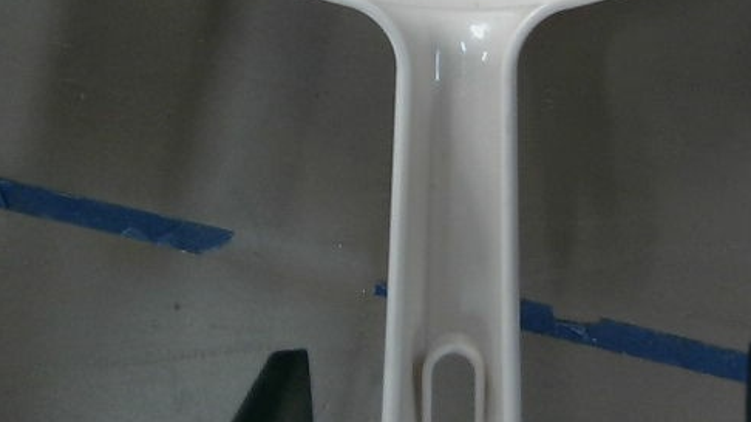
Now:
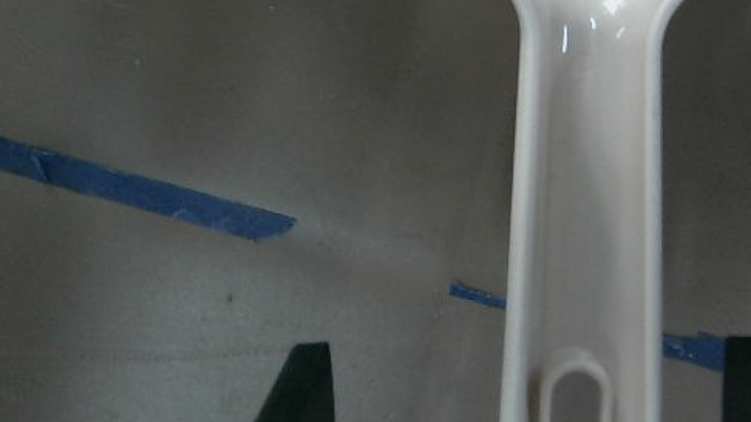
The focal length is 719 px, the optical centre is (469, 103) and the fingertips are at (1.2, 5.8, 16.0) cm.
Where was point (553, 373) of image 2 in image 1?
[433, 357]
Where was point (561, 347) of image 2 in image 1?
[442, 333]
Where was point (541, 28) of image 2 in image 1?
[412, 56]
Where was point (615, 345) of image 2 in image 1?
[488, 330]
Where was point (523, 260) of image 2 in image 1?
[404, 261]
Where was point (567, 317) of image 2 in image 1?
[446, 308]
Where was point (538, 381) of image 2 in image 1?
[421, 364]
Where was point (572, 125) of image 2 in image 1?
[450, 141]
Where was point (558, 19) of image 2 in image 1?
[434, 44]
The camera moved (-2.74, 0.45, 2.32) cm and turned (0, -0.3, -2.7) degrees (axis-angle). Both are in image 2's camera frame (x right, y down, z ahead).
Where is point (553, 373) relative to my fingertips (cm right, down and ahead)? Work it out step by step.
In image 1: (433, 357)
Lens distortion: small
With the camera's turn undone = (433, 357) rotated by (0, 0.3, 2.7) degrees = (425, 355)
Parallax in x = 425 - 553 = -128 px
Pixels from centre = 425 - 469 = -44 px
Depth = (focal length * move right - pixels from centre * move ahead) / parallax = (719 * (-2.74) - (-44) * 2.32) / (-128) = (-1970.06 - (-102.08)) / (-128) = -1867.98 / (-128) = 14.6 cm
Right of the camera = (x - centre x) * depth / focal length = (553 - 469) * 14.6 / 719 = 1.7 cm
Down from the camera = (y - centre y) * depth / focal length = (373 - 103) * 14.6 / 719 = 5.5 cm
Offset = (right, down, depth) - fingertips = (1.7, 5.5, 14.6) - (1.2, 5.8, 16.0) = (0.5, -0.3, -1.4) cm
Between the fingers? yes
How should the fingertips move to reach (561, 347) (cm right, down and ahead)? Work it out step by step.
In image 1: (442, 333)
Lens distortion: small
With the camera's turn undone = (442, 333) rotated by (0, 0.3, 2.7) degrees = (435, 332)
Parallax in x = 435 - 561 = -126 px
Pixels from centre = 435 - 469 = -34 px
Depth = (focal length * move right - pixels from centre * move ahead) / parallax = (719 * (-2.74) - (-34) * 2.32) / (-126) = (-1970.06 - (-78.88)) / (-126) = -1891.18 / (-126) = 15.0 cm
Right of the camera = (x - centre x) * depth / focal length = (561 - 469) * 15.0 / 719 = 1.9 cm
Down from the camera = (y - centre y) * depth / focal length = (347 - 103) * 15.0 / 719 = 5.1 cm
Offset = (right, down, depth) - fingertips = (1.9, 5.1, 15.0) - (1.2, 5.8, 16.0) = (0.7, -0.7, -1.0) cm
Between the fingers? yes
